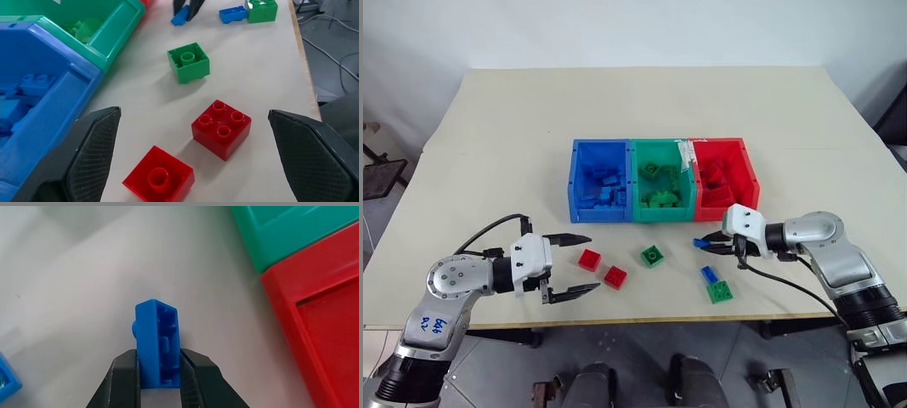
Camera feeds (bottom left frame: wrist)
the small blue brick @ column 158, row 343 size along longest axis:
3 centimetres.
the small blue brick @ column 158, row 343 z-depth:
10 centimetres.
